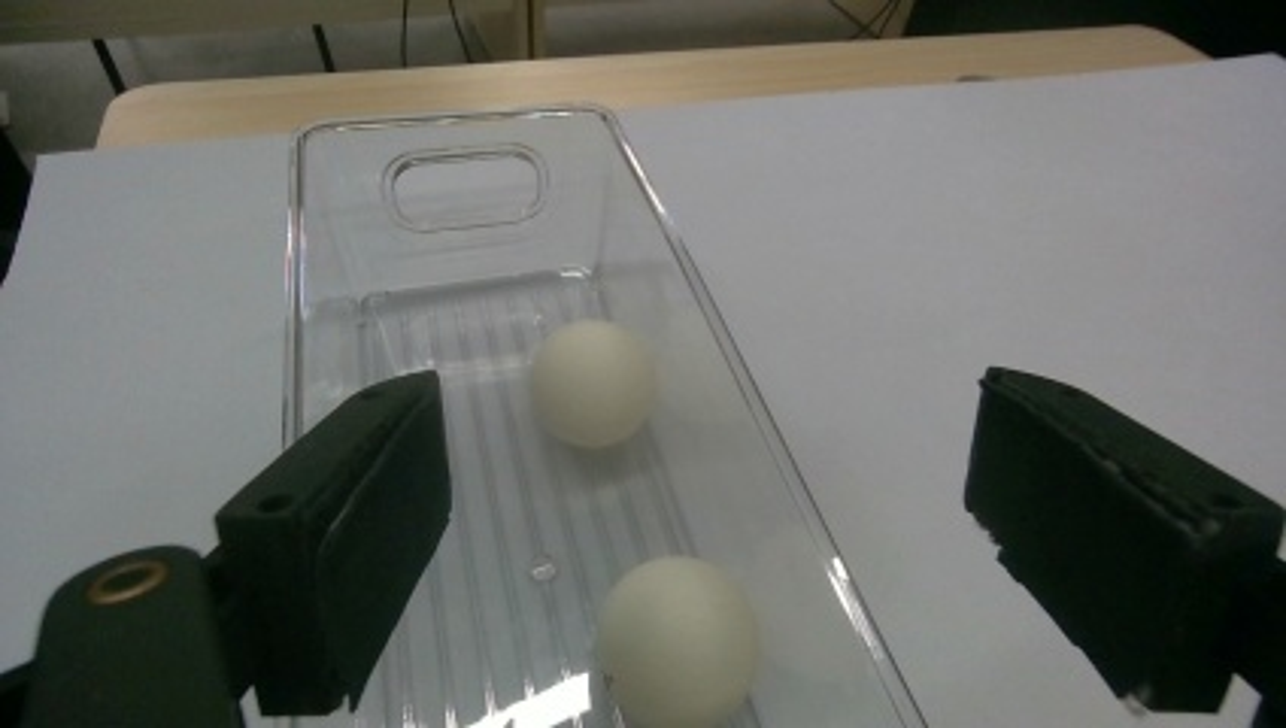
Would you say the white ball at (592, 365) or the cream ping-pong ball at (677, 644) is farther from the camera?
Looking at the white ball at (592, 365) and the cream ping-pong ball at (677, 644), the one further back is the white ball.

How wide is the white ball at (592, 365) where the fingers would close on it, in cm?
To grasp the white ball at (592, 365), the gripper must open about 3.7 centimetres.

How far is the tray from me, looking through this camera, in cm?
The camera sees the tray at a depth of 25.3 centimetres.

Quick check: how far is the white ball at (592, 365) from the cream ping-pong ball at (677, 644), in cm?
The 3D distance between the white ball at (592, 365) and the cream ping-pong ball at (677, 644) comes to 8.4 centimetres.

